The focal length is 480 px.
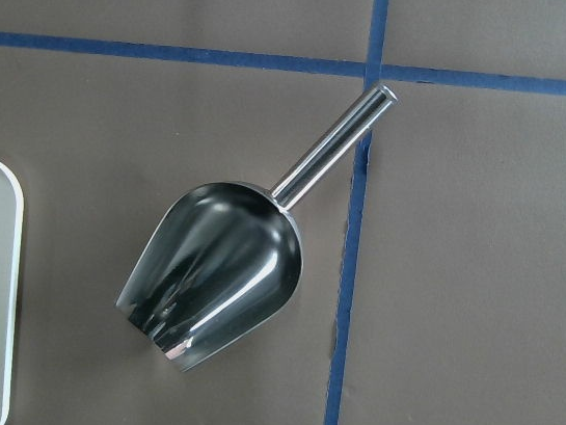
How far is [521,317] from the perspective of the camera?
0.339m

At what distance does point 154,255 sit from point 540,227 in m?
0.267

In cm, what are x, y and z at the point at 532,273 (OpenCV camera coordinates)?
(17.4, 4.3, 33.7)

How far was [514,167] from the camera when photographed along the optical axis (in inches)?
13.08

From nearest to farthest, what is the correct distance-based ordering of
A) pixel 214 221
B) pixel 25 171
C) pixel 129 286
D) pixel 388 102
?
1. pixel 388 102
2. pixel 214 221
3. pixel 129 286
4. pixel 25 171

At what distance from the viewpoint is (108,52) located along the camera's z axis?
13.63 inches

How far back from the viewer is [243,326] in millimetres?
328

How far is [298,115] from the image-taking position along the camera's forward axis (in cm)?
34.0

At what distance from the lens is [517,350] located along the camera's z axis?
1.120ft

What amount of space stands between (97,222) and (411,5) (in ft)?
0.894

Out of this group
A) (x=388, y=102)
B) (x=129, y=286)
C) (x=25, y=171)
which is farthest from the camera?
(x=25, y=171)

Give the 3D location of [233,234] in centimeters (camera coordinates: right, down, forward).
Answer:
(-3.2, 1.4, 31.2)

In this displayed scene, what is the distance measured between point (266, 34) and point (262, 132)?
68 millimetres

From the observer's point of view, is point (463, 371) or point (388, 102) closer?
point (388, 102)

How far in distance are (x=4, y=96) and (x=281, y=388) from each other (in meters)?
0.298

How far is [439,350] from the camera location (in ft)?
1.133

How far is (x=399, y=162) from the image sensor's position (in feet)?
1.107

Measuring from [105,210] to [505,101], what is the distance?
0.966ft

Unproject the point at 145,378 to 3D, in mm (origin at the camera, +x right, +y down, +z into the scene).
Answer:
(-104, 126, 363)

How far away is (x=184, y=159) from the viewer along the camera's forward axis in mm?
348

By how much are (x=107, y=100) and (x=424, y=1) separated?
23.4 centimetres

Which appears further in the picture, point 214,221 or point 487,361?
point 487,361
